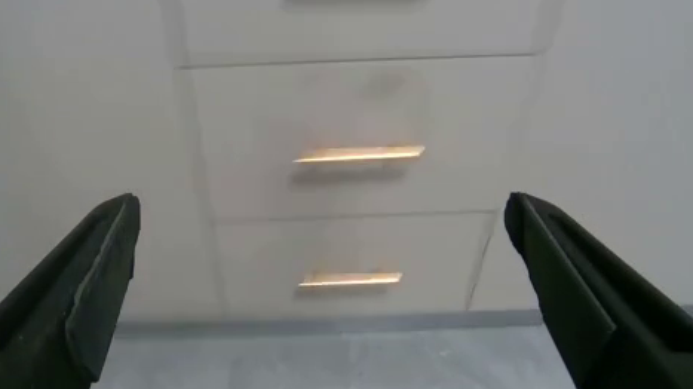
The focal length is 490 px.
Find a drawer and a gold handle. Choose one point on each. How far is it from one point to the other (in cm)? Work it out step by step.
Drawer: pixel (281, 112), depth ~ 61.1 cm
Gold handle: pixel (379, 278), depth ~ 81.6 cm
Gap in the image plane ~ 28.6 cm
Depth gap = 81.6 - 61.1 = 20.5 cm
Total distance = sqrt(gap in the image plane**2 + depth gap**2) = sqrt(28.6**2 + 20.5**2) = 35.2 cm
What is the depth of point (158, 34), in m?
0.544
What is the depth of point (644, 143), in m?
0.660
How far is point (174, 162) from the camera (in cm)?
65.5
